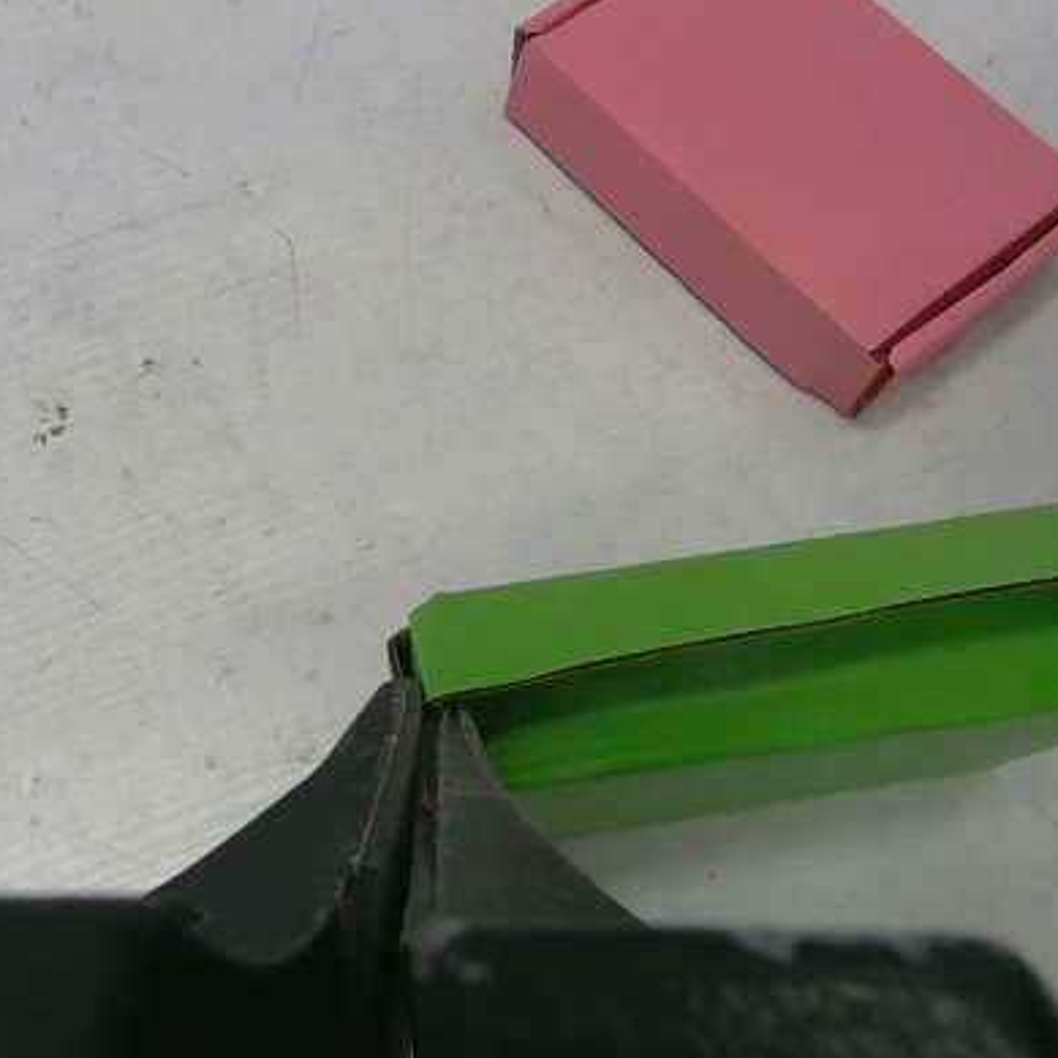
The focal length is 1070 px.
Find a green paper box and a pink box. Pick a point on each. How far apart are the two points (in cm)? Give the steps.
Green paper box: at (711, 684), depth ≈ 15.3 cm
Pink box: at (841, 194), depth ≈ 25.3 cm
Offset in the image plane ≈ 12.1 cm
Depth offset = 25.3 - 15.3 = 10.0 cm
Total distance = √(offset in the image plane² + depth offset²) = √(12.1² + 10.0²) = 15.7 cm
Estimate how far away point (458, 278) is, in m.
0.271
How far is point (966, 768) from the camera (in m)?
0.222
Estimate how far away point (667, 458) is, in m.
0.255
